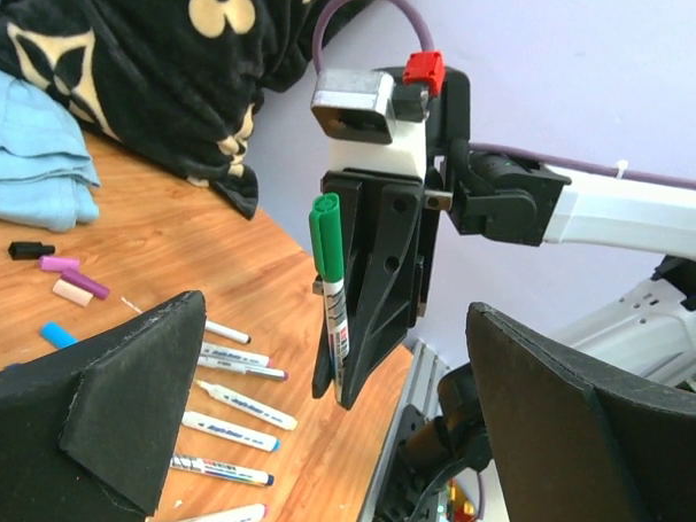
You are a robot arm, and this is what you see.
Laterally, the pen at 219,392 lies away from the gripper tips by 10.8 cm to the left.
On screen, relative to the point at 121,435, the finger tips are higher.
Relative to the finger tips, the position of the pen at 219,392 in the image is lower.
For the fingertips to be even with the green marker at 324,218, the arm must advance 4.7 cm.
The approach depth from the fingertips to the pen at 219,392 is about 8.0 cm.
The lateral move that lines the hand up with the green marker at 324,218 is 0.5 cm to the left.
